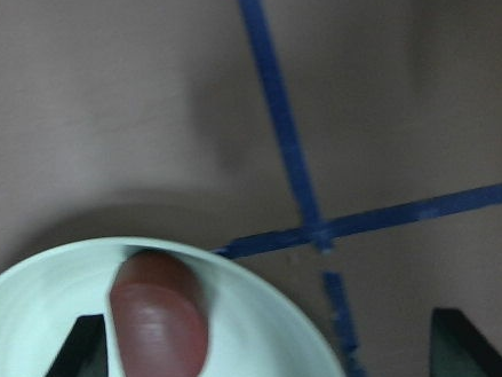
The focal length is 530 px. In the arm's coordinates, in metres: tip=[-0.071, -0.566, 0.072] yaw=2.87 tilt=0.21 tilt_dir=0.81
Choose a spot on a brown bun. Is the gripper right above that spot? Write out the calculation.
Brown bun: pixel (158, 323)
Where the gripper would land: (269, 213)
Error right in the image ~ -0.043 m
Error up in the image ~ -0.034 m
Image right, in the arm's axes = (cos(yaw), sin(yaw)) = (cos(2.87), sin(2.87)) = (-0.963, 0.268)
Image up, in the arm's axes = (-sin(yaw), cos(yaw)) = (-0.268, -0.963)
Move = error right * image right + error up * image up = -0.043 * (-0.963, 0.268) + (-0.034) * (-0.268, -0.963) = (0.051, 0.021) m
New position = tip + move = (-0.071, -0.566) + (0.051, 0.021) = (-0.020, -0.545) m
Distance to move = sqrt(0.051**2 + 0.021**2) = 0.055 m
Lined up (within 0.02 m)? 0.055 >= 0.02, so no
